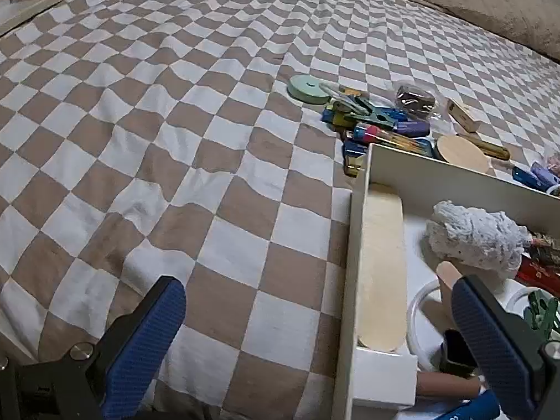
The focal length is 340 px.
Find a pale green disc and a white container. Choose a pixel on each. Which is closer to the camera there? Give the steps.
Pale green disc: pixel (308, 87), depth ≈ 38.6 cm
White container: pixel (485, 187), depth ≈ 26.7 cm
Depths: 26.7 < 38.6
Closer to the camera: white container
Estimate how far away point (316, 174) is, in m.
0.281
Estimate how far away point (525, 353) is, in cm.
6.5
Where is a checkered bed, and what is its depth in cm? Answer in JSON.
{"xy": [153, 137], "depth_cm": 25.5}
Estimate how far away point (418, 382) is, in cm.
16.9
